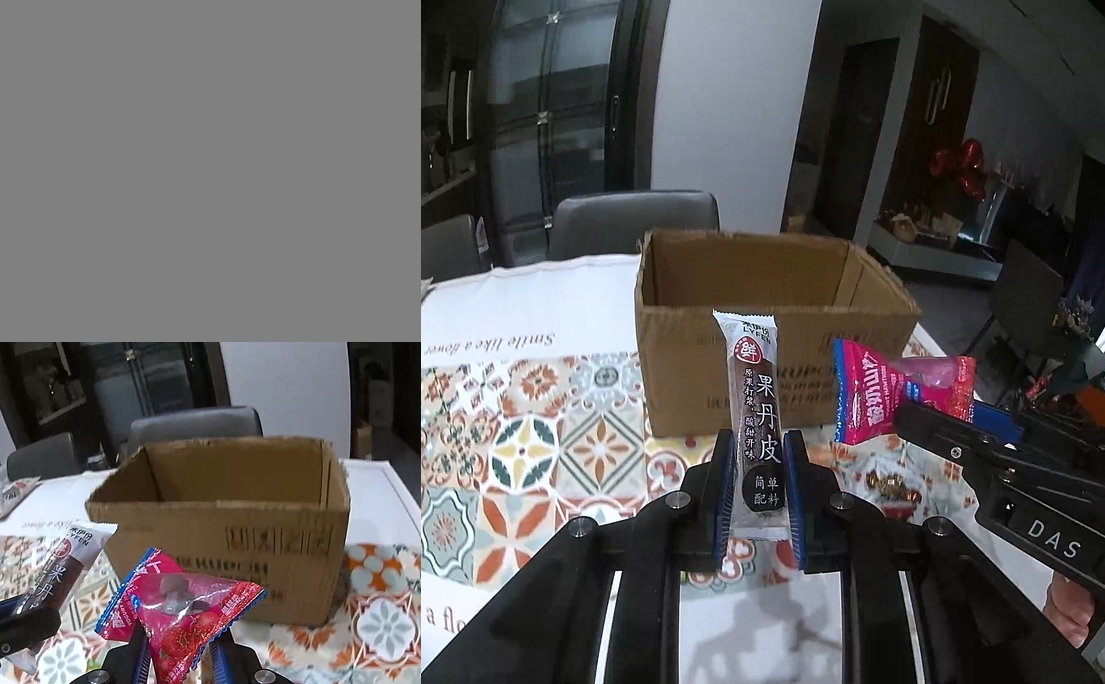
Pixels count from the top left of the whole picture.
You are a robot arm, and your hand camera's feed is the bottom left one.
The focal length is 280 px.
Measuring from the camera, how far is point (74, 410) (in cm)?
224.5

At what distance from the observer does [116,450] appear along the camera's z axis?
1705mm

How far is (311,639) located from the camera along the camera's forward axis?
0.254m

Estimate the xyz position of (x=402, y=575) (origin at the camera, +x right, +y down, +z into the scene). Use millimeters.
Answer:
(252, 71, 296)

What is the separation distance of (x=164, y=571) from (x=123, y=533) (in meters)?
0.138

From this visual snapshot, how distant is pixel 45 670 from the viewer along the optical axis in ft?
0.820

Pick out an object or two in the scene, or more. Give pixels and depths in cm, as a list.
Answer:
- pink-red candy packet [179,615]: 9.7 cm
- open cardboard box [267,531]: 20.4 cm

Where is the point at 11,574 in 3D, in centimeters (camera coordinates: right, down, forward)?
(-37.1, 10.5, 41.9)

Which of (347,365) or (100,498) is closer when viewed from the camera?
(100,498)

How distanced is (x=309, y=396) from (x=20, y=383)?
6.357 feet

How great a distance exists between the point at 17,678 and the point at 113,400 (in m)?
1.576

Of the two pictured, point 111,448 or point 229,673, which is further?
point 111,448

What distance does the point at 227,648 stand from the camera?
0.087m

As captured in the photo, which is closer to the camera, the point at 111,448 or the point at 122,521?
the point at 122,521

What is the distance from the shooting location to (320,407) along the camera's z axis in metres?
1.209

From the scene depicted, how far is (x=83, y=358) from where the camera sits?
1.354 metres

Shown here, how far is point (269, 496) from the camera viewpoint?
0.349 metres

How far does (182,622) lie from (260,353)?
131.3 cm
